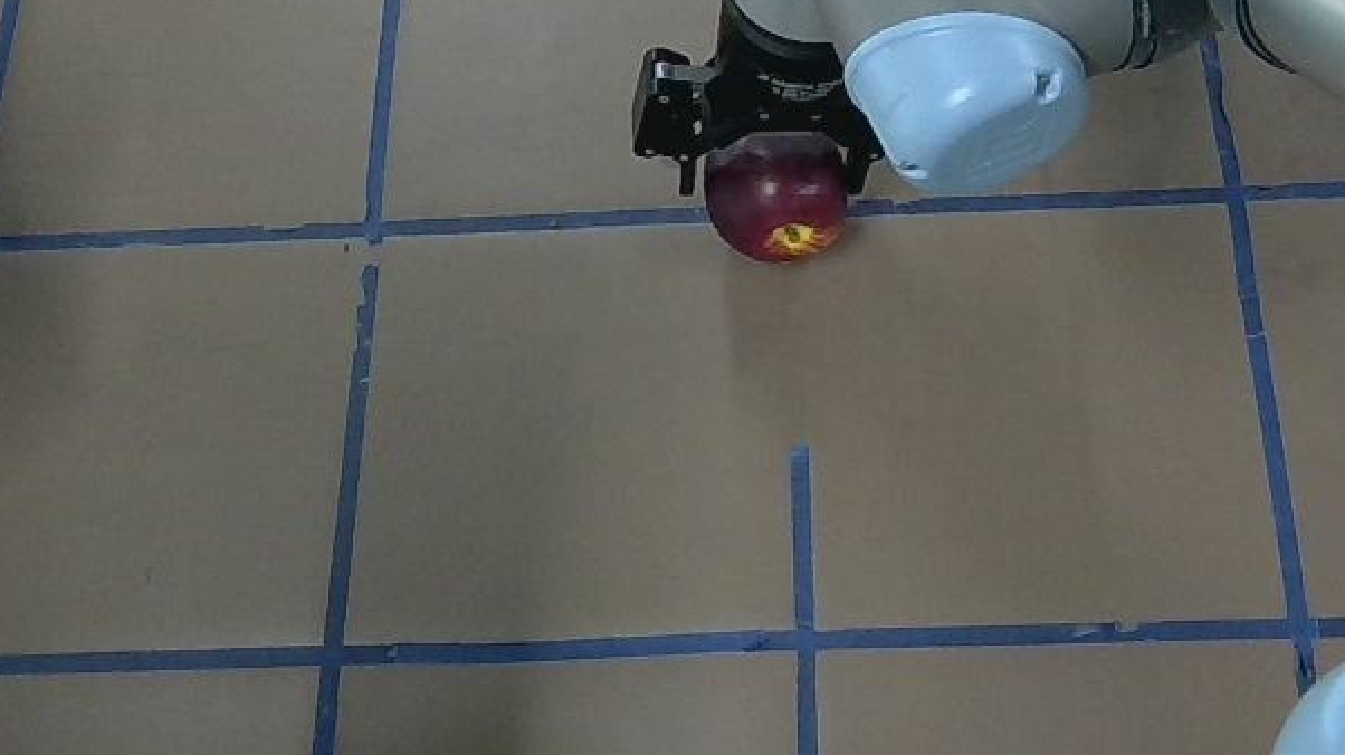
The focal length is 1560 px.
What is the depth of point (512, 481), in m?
0.830
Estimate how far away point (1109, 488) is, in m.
0.807
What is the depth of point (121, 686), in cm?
79.7
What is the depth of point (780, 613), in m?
0.792
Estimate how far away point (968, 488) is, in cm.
81.2
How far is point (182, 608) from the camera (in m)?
0.808
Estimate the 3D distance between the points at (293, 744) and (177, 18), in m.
0.446
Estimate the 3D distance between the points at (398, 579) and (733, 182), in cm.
27.0
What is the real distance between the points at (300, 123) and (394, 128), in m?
0.057
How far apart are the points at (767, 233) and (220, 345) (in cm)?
31.3
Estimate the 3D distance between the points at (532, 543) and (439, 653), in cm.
7.1
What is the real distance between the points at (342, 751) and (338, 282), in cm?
25.6
